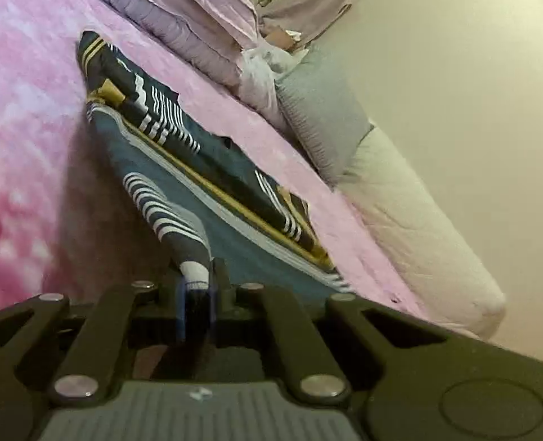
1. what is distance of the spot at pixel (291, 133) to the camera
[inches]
56 in
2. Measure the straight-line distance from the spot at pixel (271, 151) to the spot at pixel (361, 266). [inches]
15 in
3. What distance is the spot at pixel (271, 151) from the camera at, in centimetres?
111 cm
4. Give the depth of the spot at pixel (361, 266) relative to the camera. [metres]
1.07 m
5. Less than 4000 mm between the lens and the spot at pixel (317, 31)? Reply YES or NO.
YES
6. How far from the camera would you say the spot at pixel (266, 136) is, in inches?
46 in
